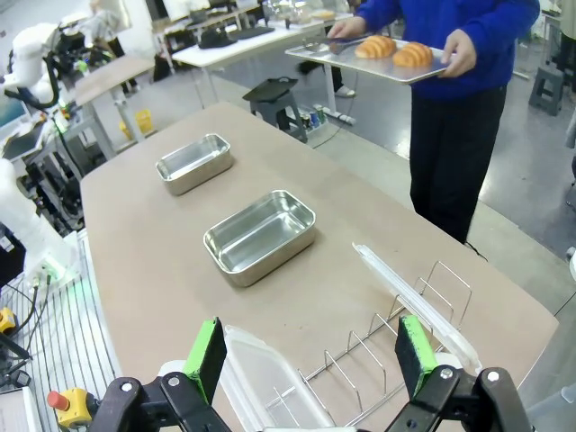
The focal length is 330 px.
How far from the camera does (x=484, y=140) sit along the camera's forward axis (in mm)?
737

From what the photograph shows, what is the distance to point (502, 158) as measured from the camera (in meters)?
1.970

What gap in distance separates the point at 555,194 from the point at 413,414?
236.0 centimetres

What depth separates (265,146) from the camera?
84.5 centimetres

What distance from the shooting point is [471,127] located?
71.8cm

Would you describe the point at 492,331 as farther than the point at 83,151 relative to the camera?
No

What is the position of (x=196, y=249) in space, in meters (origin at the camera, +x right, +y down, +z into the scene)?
(-0.182, 0.050, 0.631)

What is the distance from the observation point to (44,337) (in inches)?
27.15

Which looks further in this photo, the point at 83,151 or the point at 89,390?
the point at 83,151

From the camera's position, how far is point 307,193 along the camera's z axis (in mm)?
684

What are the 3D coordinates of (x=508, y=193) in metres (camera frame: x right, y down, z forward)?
(1.409, -0.201, 1.748)

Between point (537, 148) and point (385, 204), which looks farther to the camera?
point (537, 148)

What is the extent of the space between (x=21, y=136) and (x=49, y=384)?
2499 millimetres

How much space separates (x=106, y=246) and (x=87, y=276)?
23.9 cm

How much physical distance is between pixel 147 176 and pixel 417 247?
28.69 inches

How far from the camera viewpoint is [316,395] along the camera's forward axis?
0.395 metres

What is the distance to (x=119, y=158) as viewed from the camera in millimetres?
992
